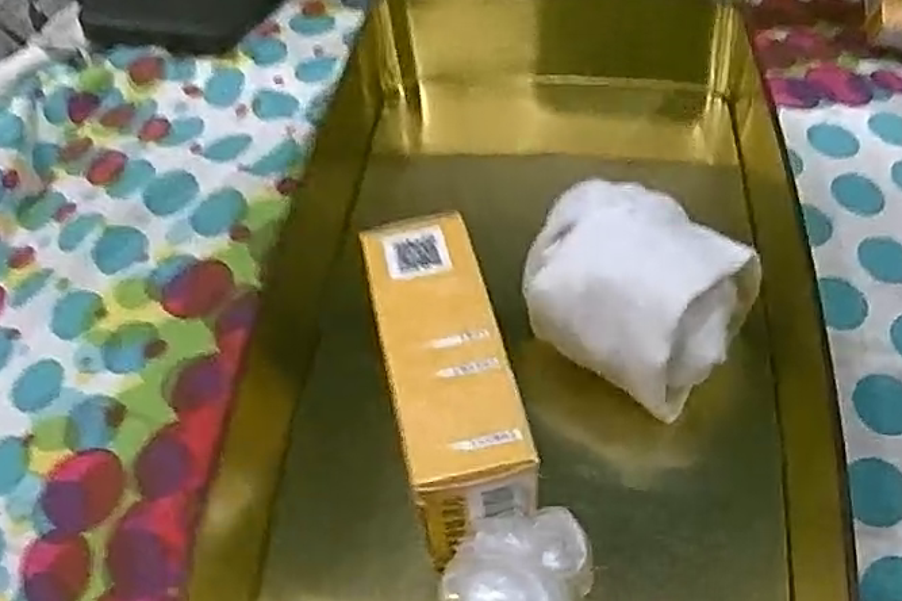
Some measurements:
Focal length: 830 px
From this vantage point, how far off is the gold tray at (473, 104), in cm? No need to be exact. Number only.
34
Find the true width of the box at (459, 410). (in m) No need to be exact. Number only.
0.03
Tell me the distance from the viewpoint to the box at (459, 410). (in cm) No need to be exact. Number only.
20
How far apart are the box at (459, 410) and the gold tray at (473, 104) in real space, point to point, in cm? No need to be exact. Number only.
19
